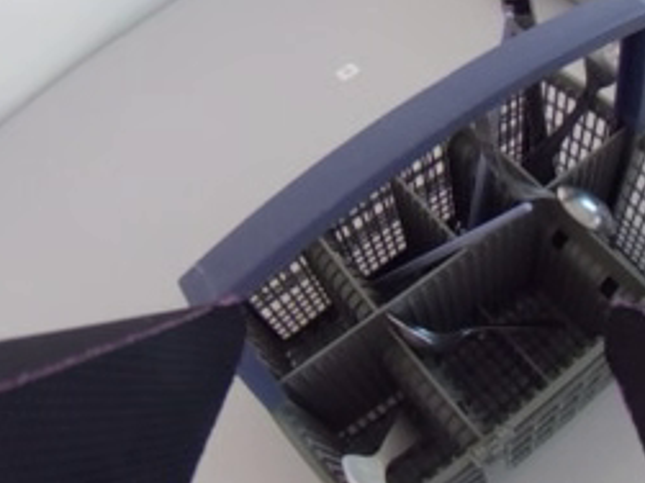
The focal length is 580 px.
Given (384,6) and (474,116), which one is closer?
(474,116)

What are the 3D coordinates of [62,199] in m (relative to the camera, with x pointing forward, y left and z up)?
(0.508, 0.245, 0.034)

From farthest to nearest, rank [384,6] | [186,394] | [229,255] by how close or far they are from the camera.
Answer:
[384,6], [229,255], [186,394]

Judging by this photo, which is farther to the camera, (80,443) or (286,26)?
(286,26)

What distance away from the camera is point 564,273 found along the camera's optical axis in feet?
0.94

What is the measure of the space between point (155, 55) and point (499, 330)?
1.483 ft

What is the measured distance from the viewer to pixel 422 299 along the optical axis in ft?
0.85

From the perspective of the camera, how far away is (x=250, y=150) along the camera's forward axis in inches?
18.79

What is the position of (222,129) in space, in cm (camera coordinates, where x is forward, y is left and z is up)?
(49.8, 8.9, 9.5)

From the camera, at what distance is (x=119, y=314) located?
430mm

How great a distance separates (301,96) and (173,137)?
0.401ft

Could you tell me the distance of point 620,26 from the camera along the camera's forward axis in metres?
0.18

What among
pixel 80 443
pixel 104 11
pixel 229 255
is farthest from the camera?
pixel 104 11

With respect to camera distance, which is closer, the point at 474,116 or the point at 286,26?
the point at 474,116

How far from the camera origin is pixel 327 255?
11.34 inches

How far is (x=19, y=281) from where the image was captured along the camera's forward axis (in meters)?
0.47

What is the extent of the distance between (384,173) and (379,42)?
37.6cm

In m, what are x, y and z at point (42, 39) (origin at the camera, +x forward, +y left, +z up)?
(0.580, 0.326, 0.215)

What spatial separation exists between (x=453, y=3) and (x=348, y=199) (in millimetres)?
422

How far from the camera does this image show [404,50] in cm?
49.4

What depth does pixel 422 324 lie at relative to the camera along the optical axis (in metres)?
0.28

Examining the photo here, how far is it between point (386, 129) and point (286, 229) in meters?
0.04

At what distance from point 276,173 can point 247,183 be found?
0.079 feet
